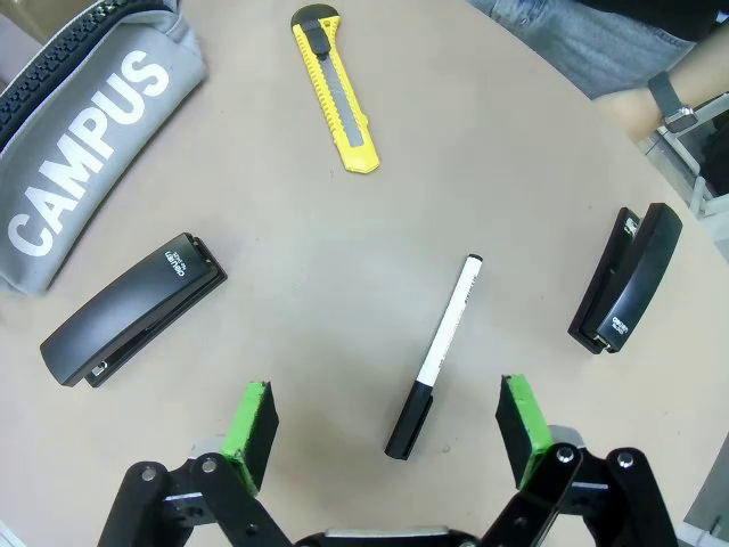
Input: the depth at the black-capped white pen seen at (439, 353)?
Output: ~0.252 m
Input: ok so the point at (533, 448) and the point at (276, 71), which one is further away from the camera in this shot
Output: the point at (276, 71)
Input: Which lies at a shorter distance from the camera: the point at (206, 381) or the point at (138, 317)?
Output: the point at (138, 317)
Input: How far does the point at (467, 176) lie from the point of view of this shot?
Output: ~0.272 m
Input: Tell me the distance from the viewpoint to the point at (271, 333).
Output: ~0.245 m
Input: I need to know if the point at (186, 381) is closer than 0.13 m to the camera. Return a boolean.
Output: false
Input: Give an estimate of the distance between the black-capped white pen seen at (439, 353) and the point at (138, 317).
Output: ~0.179 m
